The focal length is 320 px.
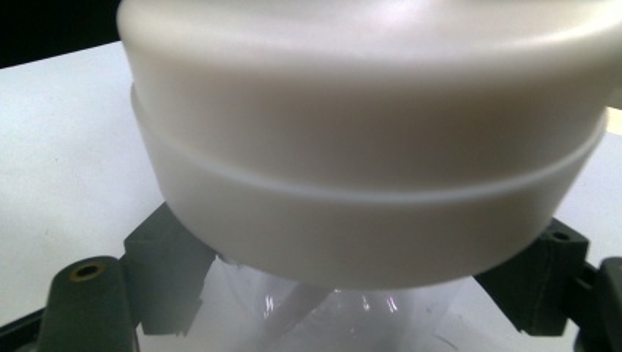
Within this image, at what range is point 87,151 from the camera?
21.2 cm

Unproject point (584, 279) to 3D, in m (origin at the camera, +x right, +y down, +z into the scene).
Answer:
(0.060, 0.023, 0.069)

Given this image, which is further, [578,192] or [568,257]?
[578,192]

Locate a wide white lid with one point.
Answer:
(367, 147)

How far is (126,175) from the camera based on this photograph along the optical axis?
193 millimetres

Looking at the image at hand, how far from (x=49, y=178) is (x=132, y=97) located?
0.11 m

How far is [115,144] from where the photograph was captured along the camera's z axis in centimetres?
21.9

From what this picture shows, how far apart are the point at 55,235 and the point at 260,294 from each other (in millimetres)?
110

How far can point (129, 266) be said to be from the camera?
6.6 cm

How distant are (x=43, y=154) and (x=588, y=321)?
27.7cm

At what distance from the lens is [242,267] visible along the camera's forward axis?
136 mm

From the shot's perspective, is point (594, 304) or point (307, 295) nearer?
point (594, 304)

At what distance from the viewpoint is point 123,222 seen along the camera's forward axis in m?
0.16

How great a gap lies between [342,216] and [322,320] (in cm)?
8.7

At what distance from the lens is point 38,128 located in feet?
0.77

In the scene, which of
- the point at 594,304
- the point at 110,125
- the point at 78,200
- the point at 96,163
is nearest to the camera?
the point at 594,304

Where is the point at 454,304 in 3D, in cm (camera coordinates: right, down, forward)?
(5.8, 5.2, 12.9)

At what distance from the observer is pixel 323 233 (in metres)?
0.05
